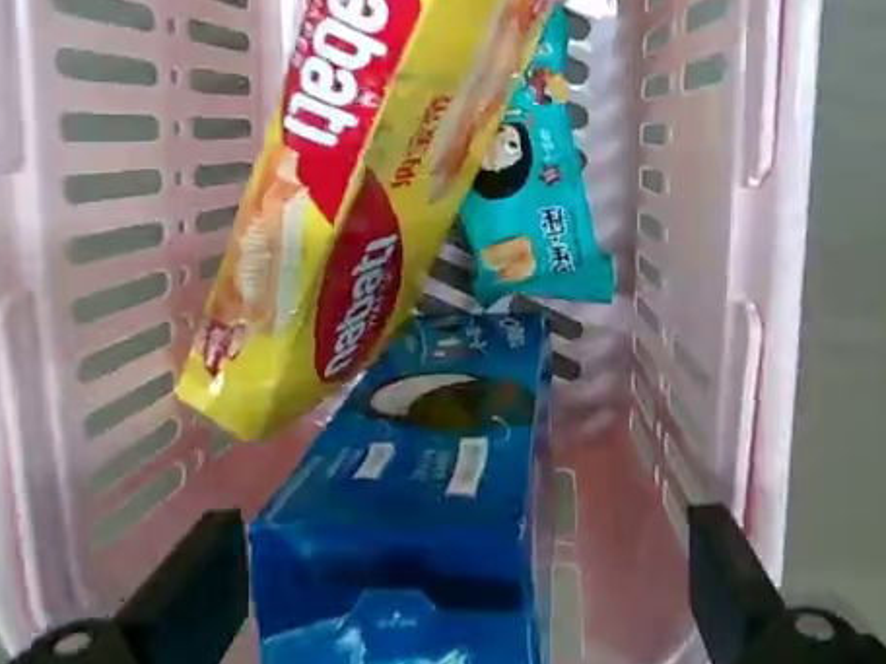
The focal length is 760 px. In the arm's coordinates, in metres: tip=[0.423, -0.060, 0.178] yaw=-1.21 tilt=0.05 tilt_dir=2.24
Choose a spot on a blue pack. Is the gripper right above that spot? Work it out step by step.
Blue pack: pixel (403, 546)
Going straight down, the gripper lands at: (480, 482)
Offset right in the image: about -0.014 m
Offset up in the image: about -0.006 m
Image right, in the arm's axes = (cos(yaw), sin(yaw)) = (cos(-1.21), sin(-1.21)) = (0.353, -0.936)
Image up, in the arm's axes = (-sin(yaw), cos(yaw)) = (0.936, 0.353)
Move = offset right * image right + offset up * image up = -0.014 * (0.353, -0.936) + (-0.006) * (0.936, 0.353) = (-0.011, 0.011) m
Goal = tip + move = (0.423, -0.060) + (-0.011, 0.011) = (0.412, -0.049) m
Length of the move = sqrt((-0.011)^2 + 0.011^2) = 0.016 m
Lined up (within 0.02 m)? 0.016 < 0.02, so yes
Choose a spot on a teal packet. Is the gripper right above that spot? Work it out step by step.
Teal packet: pixel (527, 224)
Going straight down, the gripper lands at: (480, 482)
Offset right in the image: about 0.007 m
Offset up in the image: about 0.047 m
Image right, in the arm's axes = (cos(yaw), sin(yaw)) = (cos(-1.21), sin(-1.21)) = (0.353, -0.936)
Image up, in the arm's axes = (-sin(yaw), cos(yaw)) = (0.936, 0.353)
Move = offset right * image right + offset up * image up = 0.007 * (0.353, -0.936) + 0.047 * (0.936, 0.353) = (0.046, 0.010) m
Goal = tip + move = (0.423, -0.060) + (0.046, 0.010) = (0.469, -0.050) m
Length of the move = sqrt(0.046^2 + 0.010^2) = 0.047 m
Lined up (within 0.02 m)? 0.047 >= 0.02, so no
